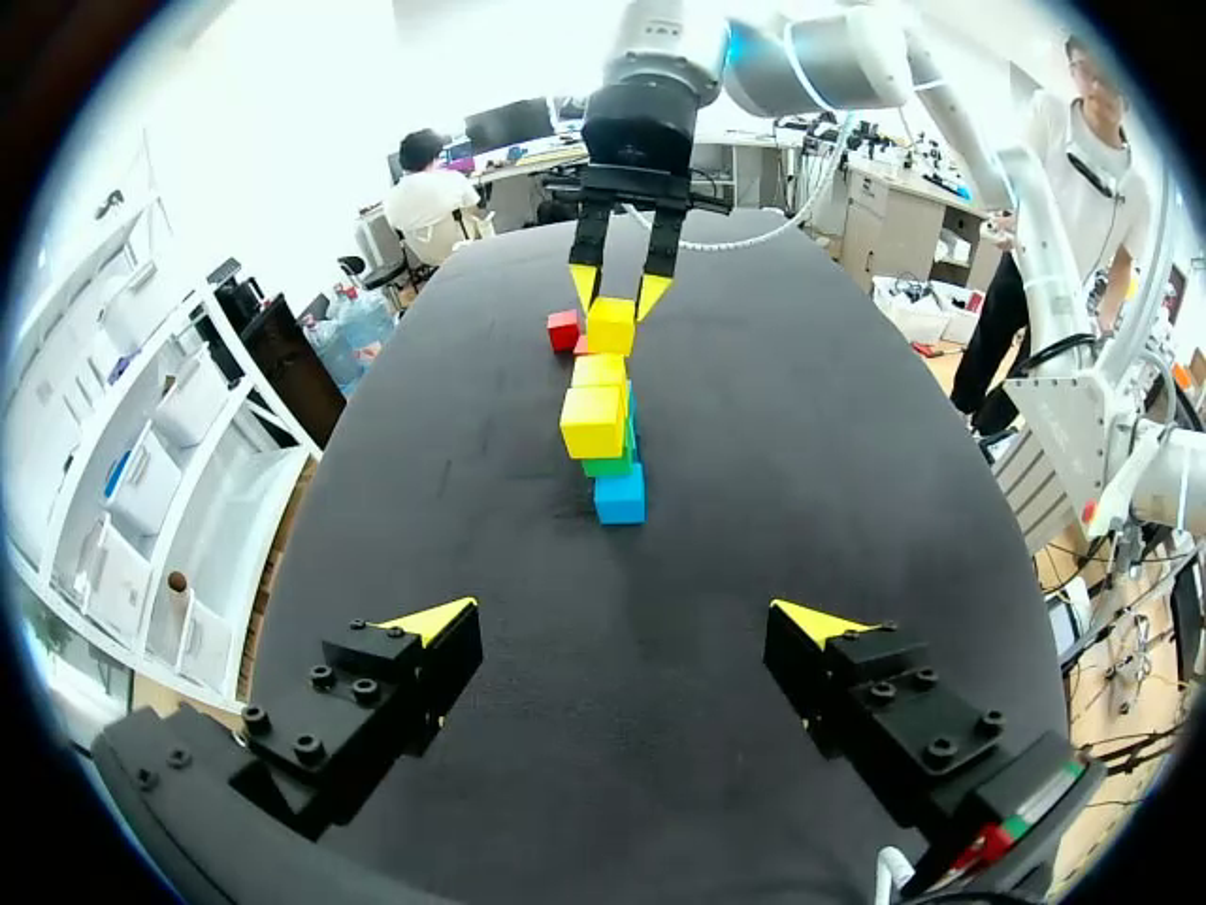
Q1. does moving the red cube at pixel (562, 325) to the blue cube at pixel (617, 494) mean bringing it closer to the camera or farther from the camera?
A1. closer

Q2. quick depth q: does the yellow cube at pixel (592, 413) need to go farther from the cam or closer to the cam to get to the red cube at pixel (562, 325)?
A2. farther

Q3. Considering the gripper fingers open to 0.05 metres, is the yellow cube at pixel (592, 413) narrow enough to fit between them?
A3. yes

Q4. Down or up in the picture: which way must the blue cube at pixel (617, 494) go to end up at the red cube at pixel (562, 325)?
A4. up

